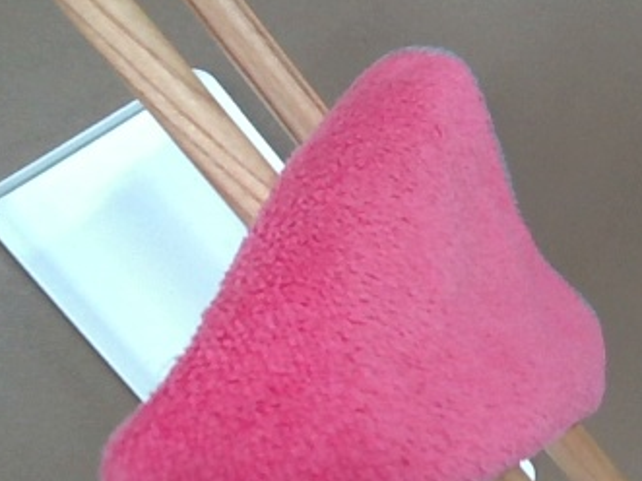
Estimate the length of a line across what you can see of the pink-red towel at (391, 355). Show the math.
Physical size ≈ 7.0 cm
Opposite edges: (239, 253), (533, 451)
Size in the image = √((533 − 239)² + (451 − 253)²) = 354 px
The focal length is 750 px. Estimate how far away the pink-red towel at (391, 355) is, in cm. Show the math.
Depth = focal length × physical size ÷ size in the image = 750 × 7.0 ÷ 354 = 14.8 cm
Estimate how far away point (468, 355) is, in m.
0.146
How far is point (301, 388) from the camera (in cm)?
13.3
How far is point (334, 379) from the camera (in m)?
0.134
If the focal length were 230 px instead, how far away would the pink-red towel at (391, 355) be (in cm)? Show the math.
Depth = focal length × physical size ÷ size in the image = 230 × 7.0 ÷ 354 = 4.5 cm
